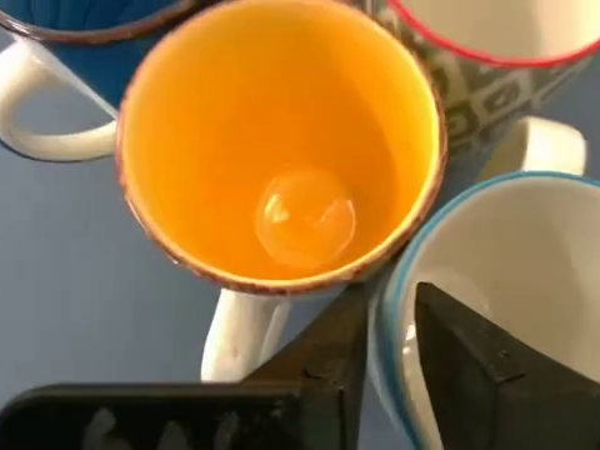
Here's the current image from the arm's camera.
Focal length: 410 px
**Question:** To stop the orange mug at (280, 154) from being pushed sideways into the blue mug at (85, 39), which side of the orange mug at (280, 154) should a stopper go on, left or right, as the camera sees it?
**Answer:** left

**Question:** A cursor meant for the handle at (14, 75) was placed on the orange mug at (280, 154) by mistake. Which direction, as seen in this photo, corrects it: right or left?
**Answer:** left

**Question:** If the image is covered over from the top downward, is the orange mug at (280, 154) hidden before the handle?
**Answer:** no

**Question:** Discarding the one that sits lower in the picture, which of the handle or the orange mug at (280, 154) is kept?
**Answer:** the handle

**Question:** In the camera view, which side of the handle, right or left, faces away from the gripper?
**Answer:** left

